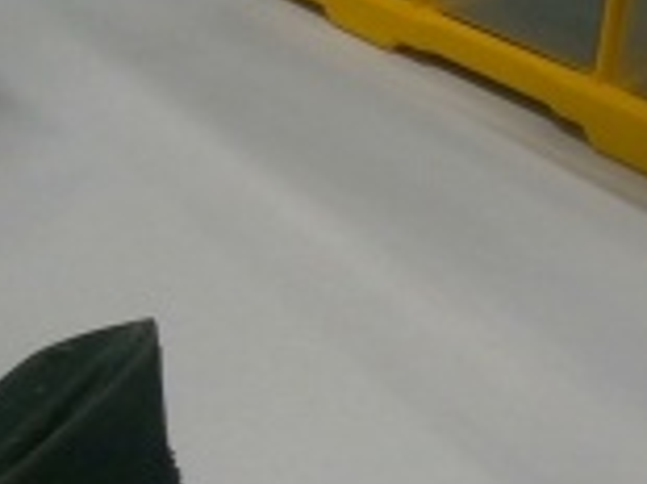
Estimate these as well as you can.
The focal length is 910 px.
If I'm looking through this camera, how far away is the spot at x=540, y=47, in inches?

around 16.3 in

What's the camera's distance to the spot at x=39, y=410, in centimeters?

around 8.0 cm

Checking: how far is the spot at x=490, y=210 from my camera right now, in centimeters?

around 34.5 cm

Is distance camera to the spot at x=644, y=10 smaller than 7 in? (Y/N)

N

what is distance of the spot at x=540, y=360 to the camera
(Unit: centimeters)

around 26.8 cm

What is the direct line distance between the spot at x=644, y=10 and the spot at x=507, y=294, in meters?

around 0.145 m

